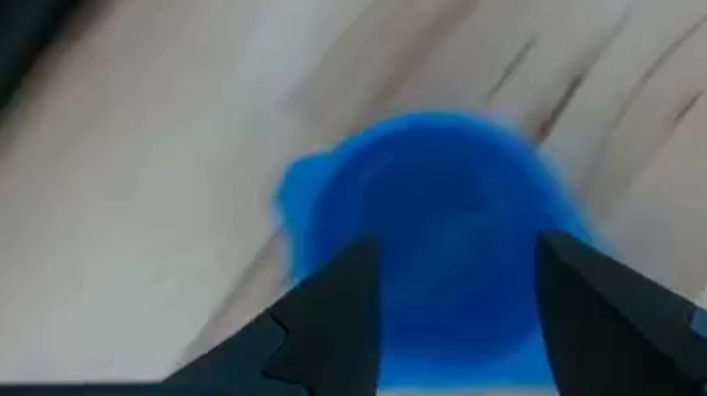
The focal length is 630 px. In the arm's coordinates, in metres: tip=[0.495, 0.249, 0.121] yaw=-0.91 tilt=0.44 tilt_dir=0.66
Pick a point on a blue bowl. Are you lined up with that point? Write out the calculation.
Blue bowl: pixel (430, 241)
Where the gripper would land: (436, 242)
Error right in the image ≈ -0.002 m
Error up in the image ≈ 0.000 m
Image right, in the arm's axes = (cos(yaw), sin(yaw)) = (cos(-0.91), sin(-0.91)) = (0.614, -0.790)
Image up, in the arm's axes = (-sin(yaw), cos(yaw)) = (0.790, 0.614)
Move = error right × image right + error up × image up = -0.002 × (0.614, -0.790) + 0.000 × (0.790, 0.614) = (-0.001, 0.002) m
Target = tip + move = (0.495, 0.249) + (-0.001, 0.002) = (0.494, 0.251) m
Length of the move = √((-0.001)² + 0.002²) = 0.002 m
Lined up (within 0.02 m)? 0.002 < 0.02, so yes
